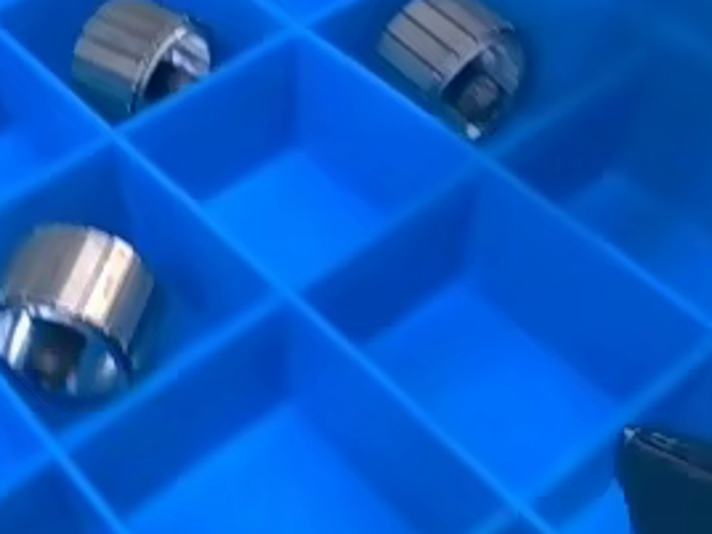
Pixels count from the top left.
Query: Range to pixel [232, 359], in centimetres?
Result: 19.4
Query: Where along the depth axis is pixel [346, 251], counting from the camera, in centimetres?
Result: 20.8
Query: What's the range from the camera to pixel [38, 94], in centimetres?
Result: 24.1
